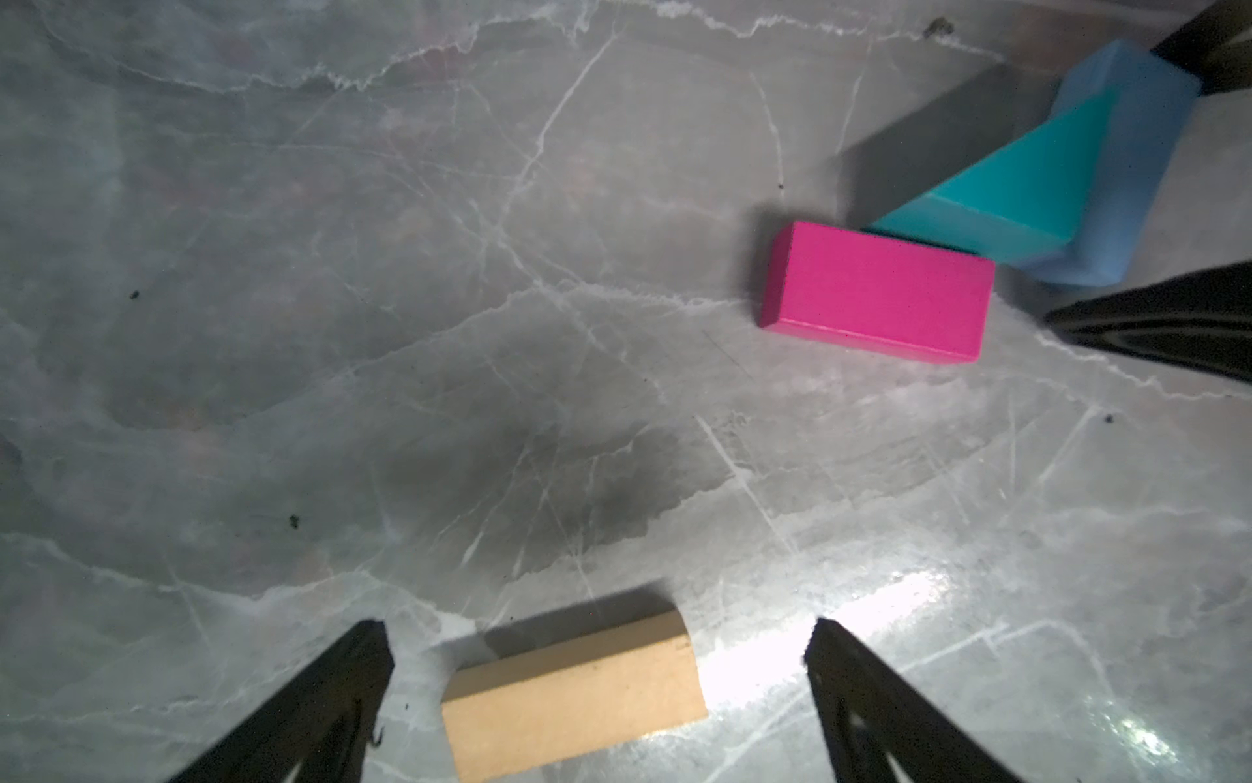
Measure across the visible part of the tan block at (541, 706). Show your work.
True span: about 7.6 cm
Endpoints: (446, 733), (696, 663)
Span in the image = sqrt((696 - 446)^2 + (733 - 663)^2) = 260 px
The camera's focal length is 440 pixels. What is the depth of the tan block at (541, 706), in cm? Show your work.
Depth = focal length * true span / span in the image = 440 * 7.6 / 260 = 12.9 cm
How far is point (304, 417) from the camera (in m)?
0.140
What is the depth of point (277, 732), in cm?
6.4
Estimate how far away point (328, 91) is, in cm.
14.0
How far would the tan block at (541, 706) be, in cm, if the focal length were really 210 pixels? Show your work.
Depth = focal length * true span / span in the image = 210 * 7.6 / 260 = 6.1 cm
